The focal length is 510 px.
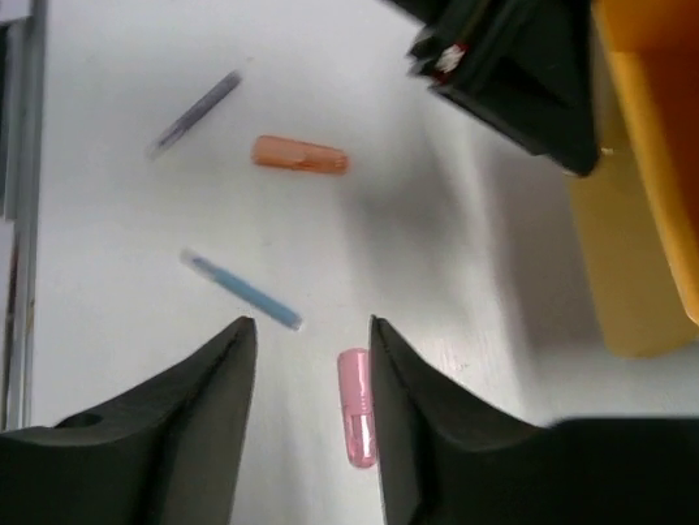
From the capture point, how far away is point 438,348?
1.311 ft

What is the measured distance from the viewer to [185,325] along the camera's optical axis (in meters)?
0.411

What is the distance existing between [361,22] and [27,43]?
349 mm

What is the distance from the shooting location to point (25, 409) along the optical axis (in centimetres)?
39.0

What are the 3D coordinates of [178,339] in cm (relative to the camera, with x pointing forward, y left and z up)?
(40.7, 13.8, -6.2)

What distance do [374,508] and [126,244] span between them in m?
0.297

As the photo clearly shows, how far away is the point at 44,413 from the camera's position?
0.389 m

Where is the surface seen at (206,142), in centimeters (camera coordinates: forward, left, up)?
(47.2, 13.3, 11.1)

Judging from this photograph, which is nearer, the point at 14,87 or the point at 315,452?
the point at 315,452

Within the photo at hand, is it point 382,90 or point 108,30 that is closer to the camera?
point 382,90

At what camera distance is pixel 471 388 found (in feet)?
1.274

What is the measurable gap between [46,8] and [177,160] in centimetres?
26.0

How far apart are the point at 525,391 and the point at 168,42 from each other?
1.546 feet

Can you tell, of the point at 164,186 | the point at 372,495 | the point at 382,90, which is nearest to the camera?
the point at 372,495

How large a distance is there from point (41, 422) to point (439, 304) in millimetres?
328

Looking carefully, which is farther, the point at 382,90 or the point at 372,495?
the point at 382,90

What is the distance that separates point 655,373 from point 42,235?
0.521 metres

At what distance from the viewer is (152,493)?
6.2 cm

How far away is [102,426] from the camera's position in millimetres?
69

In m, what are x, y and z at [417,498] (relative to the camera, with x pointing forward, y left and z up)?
(0.068, -0.009, -0.032)

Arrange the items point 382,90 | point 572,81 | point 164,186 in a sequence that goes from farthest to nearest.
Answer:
1. point 382,90
2. point 164,186
3. point 572,81

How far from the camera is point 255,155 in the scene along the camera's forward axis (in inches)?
17.82

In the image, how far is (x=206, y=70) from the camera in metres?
0.503
